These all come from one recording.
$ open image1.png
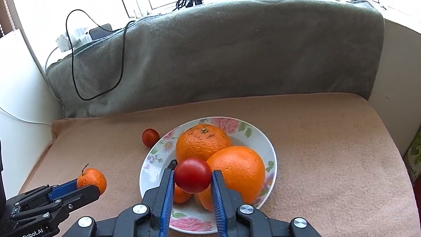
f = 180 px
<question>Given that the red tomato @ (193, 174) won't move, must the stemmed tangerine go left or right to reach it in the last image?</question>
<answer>right</answer>
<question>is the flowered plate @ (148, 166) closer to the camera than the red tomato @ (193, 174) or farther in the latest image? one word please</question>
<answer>farther</answer>
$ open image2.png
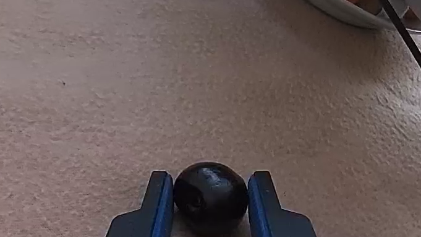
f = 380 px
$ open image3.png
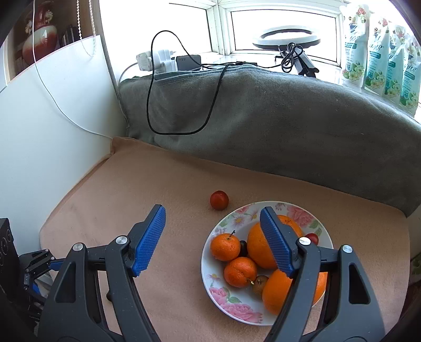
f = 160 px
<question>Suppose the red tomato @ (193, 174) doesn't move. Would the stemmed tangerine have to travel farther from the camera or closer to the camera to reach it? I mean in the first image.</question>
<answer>closer</answer>
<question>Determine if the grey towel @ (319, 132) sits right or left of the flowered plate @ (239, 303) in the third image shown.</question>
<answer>right</answer>
